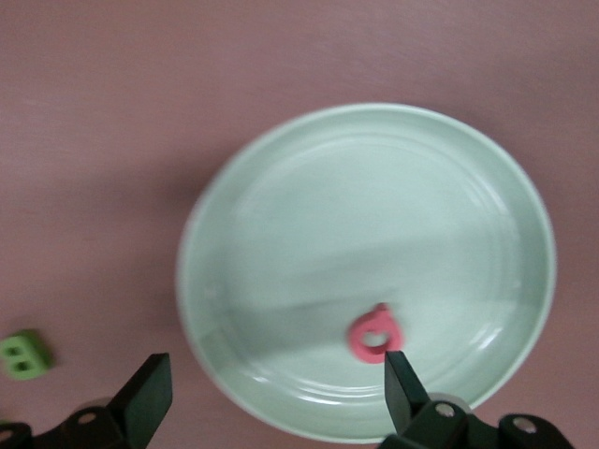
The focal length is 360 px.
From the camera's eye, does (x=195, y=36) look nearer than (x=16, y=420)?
Yes

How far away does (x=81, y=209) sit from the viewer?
0.208m

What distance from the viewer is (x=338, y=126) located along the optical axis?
0.178 metres

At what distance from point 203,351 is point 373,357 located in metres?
0.102

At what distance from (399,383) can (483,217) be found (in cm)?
11.7

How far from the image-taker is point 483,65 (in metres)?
0.183

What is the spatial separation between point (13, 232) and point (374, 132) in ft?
0.711

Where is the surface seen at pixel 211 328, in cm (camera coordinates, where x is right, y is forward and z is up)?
(-5.1, 20.5, -5.8)

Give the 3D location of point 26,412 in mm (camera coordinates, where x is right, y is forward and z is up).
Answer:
(-192, 251, -130)

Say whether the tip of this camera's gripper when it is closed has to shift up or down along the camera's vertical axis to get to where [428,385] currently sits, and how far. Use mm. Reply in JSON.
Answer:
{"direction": "down", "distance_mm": 41}

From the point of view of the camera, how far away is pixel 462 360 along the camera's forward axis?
220mm

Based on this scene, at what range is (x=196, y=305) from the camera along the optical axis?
0.645 feet

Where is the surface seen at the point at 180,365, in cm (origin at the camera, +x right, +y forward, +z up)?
(-8.0, 23.7, -9.2)

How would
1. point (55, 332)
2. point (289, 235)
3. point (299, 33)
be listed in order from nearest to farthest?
point (299, 33)
point (289, 235)
point (55, 332)

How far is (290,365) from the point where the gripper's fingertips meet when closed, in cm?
6.8

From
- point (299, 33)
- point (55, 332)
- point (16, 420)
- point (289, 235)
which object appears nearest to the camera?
point (299, 33)

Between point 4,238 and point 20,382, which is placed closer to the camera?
point 4,238

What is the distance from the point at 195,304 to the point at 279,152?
0.306ft

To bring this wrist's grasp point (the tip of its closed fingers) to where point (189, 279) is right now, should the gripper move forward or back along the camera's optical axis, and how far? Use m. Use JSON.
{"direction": "forward", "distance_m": 0.026}

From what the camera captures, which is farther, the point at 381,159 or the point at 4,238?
the point at 4,238

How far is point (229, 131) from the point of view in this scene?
19.5 cm

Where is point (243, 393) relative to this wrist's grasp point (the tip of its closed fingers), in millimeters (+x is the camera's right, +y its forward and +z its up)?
(-23, 48, -38)

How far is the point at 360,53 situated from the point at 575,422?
278mm

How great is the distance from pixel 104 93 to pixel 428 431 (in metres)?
0.209

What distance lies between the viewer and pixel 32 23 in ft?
0.594

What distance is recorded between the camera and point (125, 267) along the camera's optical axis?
21.8 cm

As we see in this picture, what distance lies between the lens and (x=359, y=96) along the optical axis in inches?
7.43
